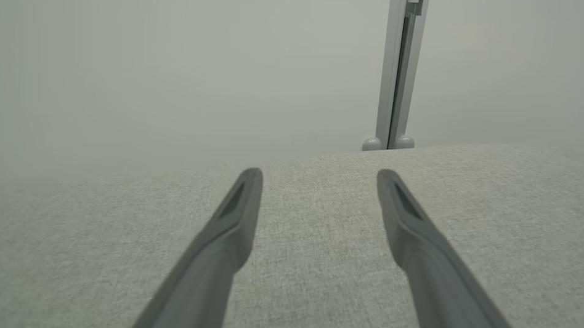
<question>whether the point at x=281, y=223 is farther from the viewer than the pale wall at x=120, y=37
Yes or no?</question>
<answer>no</answer>
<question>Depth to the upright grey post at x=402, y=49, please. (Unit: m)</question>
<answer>approximately 0.524 meters</answer>
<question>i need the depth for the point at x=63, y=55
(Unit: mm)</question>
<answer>approximately 489 millimeters</answer>
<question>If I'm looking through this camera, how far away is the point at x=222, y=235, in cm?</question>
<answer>approximately 7.8 centimeters</answer>
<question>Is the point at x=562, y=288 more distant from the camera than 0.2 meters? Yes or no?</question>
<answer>no</answer>
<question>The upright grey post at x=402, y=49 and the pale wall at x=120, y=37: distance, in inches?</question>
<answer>approximately 18.2 inches</answer>
